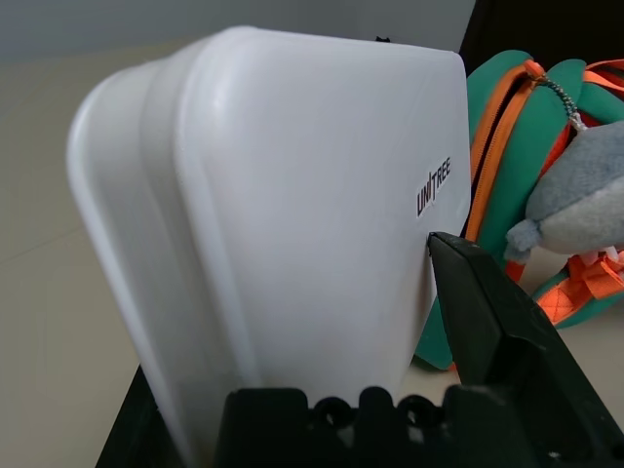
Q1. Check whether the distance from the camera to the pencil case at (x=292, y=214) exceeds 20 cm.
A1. no

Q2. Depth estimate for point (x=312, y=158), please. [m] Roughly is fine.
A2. 0.08 m

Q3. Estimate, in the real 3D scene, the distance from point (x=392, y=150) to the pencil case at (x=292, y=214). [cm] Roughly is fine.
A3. 5 cm

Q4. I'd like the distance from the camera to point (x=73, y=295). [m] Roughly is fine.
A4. 0.34 m

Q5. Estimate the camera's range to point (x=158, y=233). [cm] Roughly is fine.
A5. 7 cm

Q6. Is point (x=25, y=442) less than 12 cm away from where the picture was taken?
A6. no

